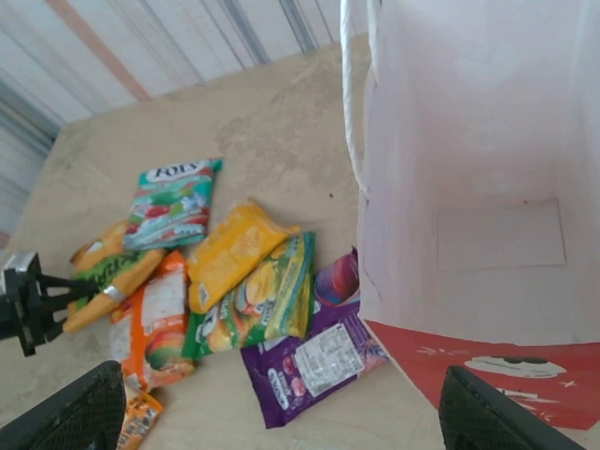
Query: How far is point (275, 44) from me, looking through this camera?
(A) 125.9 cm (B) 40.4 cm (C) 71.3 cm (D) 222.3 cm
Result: C
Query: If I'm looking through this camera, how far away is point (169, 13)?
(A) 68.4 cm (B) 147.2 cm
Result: A
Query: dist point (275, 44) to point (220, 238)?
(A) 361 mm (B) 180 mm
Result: A
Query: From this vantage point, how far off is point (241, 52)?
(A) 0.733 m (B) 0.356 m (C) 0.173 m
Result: A
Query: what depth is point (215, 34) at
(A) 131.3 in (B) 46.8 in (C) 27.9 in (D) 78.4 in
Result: C
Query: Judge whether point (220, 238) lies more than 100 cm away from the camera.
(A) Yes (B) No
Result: B
